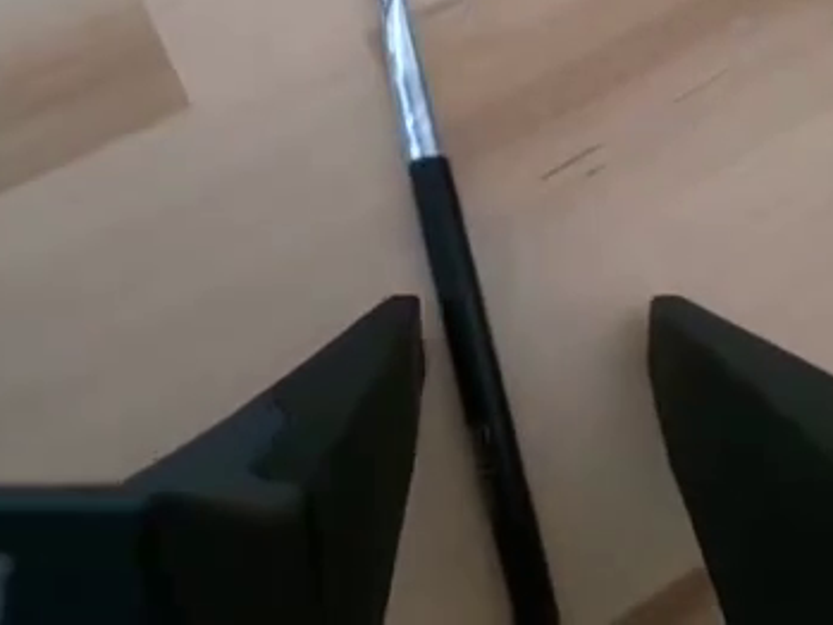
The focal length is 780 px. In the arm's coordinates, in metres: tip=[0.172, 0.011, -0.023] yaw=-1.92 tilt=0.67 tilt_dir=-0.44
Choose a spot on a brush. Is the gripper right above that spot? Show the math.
Brush: at (461, 282)
Spot straight below the gripper: (540, 337)
Offset right in the picture ≈ -0.011 m
Offset up in the picture ≈ 0.007 m
Picture right, in the arm's axes = (cos(yaw), sin(yaw)) = (cos(-1.92), sin(-1.92)) = (-0.342, -0.940)
Picture up, in the arm's axes = (-sin(yaw), cos(yaw)) = (0.940, -0.342)
Move = offset right · picture right + offset up · picture up = -0.011 · (-0.342, -0.940) + 0.007 · (0.940, -0.342) = (0.010, 0.008) m
Goal = tip + move = (0.172, 0.011) + (0.010, 0.008) = (0.182, 0.019) m
Length of the move = √(0.010² + 0.008²) = 0.013 m
Lined up (within 0.02 m)? 0.013 < 0.02, so yes
